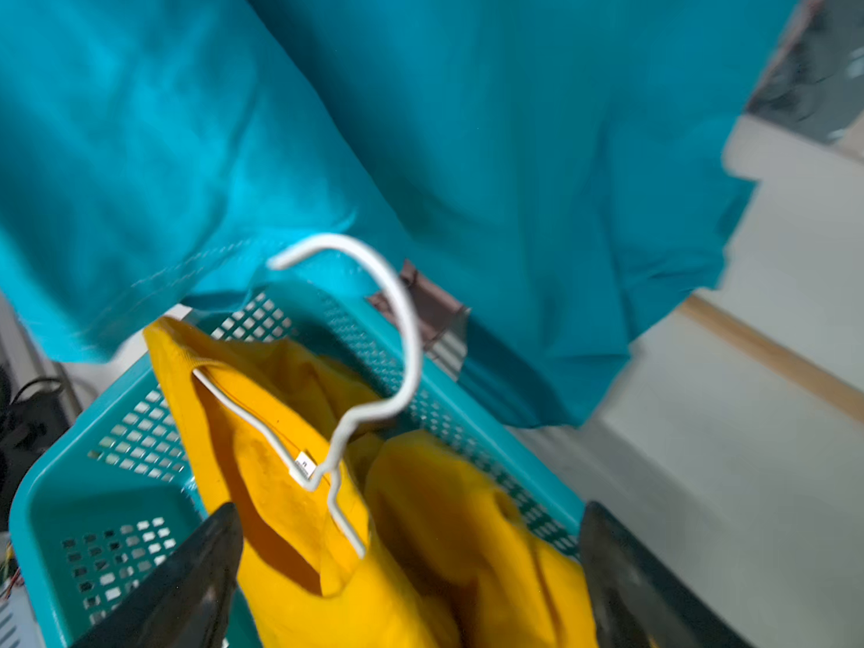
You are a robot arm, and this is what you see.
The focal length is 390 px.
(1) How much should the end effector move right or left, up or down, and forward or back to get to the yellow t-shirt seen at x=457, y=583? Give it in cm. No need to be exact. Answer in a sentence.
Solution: Go 3 centimetres to the right, 13 centimetres down and 6 centimetres forward.
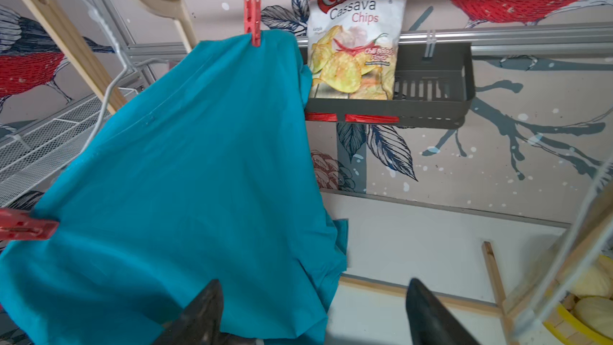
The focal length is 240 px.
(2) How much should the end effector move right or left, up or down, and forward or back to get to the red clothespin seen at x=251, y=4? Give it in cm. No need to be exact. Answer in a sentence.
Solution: Go 8 centimetres to the left, 11 centimetres up and 29 centimetres forward.
